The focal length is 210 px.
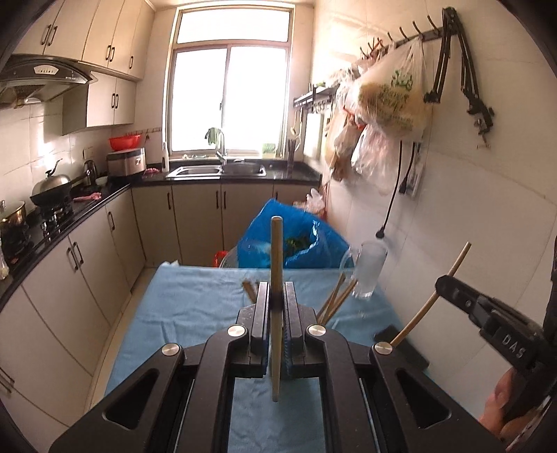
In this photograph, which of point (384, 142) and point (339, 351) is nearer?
point (339, 351)

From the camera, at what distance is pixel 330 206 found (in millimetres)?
1336

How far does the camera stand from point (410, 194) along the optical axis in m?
0.606

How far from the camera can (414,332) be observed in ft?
1.799

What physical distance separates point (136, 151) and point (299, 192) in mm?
1266

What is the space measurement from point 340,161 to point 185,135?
61.46 inches

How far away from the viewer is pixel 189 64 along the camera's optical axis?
1.460 meters

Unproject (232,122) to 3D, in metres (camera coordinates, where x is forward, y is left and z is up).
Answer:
(1.810, 0.424, 1.051)

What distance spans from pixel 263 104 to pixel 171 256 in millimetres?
1615

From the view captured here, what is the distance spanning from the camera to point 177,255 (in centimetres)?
165.2

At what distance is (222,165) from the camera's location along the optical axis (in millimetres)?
1564

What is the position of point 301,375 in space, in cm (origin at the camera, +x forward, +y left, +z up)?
(6.7, -1.0, -5.3)

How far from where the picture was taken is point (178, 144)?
6.017ft

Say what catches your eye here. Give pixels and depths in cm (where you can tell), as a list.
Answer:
- black phone (407, 348): 39.4 cm
- glass mug (369, 275)
- blue-clothed table (195, 307): 49.8 cm
- blue bag (299, 244)

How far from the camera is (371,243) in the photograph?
1.889ft

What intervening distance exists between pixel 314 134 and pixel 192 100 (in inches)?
47.93

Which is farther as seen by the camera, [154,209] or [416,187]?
[154,209]
